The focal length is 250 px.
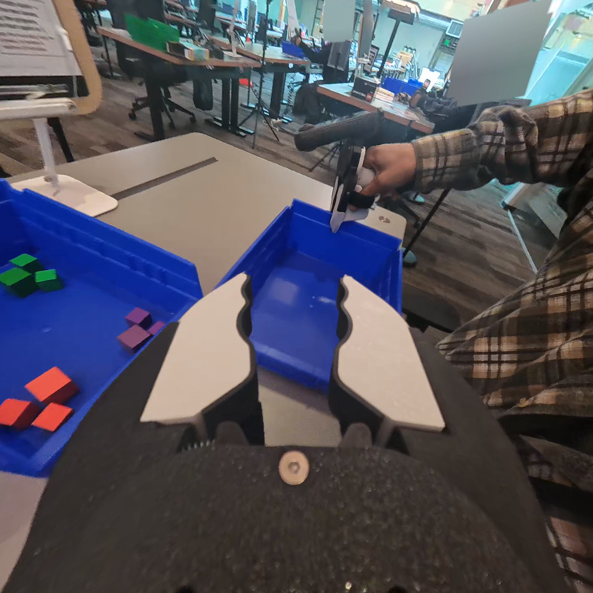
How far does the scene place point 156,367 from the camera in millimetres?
74

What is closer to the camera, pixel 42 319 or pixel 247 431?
pixel 247 431

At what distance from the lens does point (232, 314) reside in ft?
0.315

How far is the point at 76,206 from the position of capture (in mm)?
458

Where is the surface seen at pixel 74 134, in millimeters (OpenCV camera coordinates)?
(-1919, -1403, 2155)

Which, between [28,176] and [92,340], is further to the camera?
[28,176]

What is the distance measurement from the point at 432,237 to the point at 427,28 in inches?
185.63

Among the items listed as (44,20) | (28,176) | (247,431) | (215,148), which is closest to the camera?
(247,431)

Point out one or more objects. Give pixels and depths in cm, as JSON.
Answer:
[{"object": "big blue box", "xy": [106, 256], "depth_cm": 33.3}, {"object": "grey table", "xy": [179, 192], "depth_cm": 57.5}, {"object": "small blue box", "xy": [321, 308], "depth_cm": 43.2}]

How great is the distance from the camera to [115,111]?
2689 millimetres

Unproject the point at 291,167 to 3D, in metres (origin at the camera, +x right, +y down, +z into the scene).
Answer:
(-0.053, -1.421, 2.741)

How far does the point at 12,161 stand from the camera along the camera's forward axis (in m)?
1.721

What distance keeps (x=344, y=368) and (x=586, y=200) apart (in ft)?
1.437

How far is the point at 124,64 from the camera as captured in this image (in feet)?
7.565

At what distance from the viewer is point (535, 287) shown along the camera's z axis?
0.314m

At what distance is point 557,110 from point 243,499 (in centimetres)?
49.4

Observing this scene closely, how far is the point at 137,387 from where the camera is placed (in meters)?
0.068

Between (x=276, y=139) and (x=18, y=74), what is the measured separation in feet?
11.173
